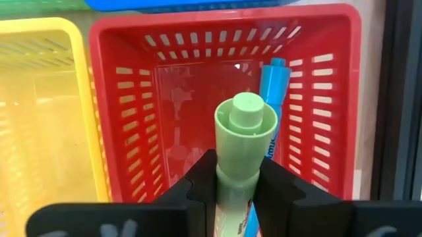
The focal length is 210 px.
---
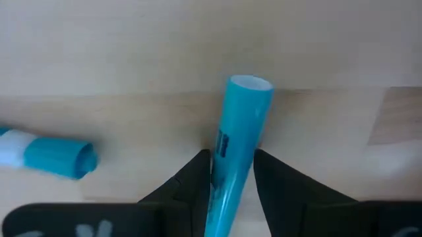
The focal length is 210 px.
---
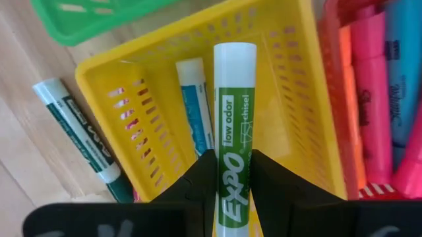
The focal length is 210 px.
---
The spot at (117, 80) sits 12.8 centimeters from the camera.
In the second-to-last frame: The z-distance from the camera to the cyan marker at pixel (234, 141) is 8.5 centimeters.
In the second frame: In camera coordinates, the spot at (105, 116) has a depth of 10.0 centimeters.
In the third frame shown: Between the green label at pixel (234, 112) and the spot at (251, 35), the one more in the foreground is the green label at pixel (234, 112).
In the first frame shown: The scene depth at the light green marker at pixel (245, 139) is 6.4 centimeters.
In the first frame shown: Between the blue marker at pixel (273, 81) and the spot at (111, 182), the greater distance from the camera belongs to the blue marker at pixel (273, 81).
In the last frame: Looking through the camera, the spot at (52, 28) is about 9.8 centimeters away.
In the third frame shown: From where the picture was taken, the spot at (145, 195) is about 13.4 centimeters away.
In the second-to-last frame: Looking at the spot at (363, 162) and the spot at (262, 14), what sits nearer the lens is the spot at (262, 14).
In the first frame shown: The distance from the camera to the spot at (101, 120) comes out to 9.2 centimeters.
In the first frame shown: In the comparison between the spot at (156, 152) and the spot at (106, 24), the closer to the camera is the spot at (106, 24).
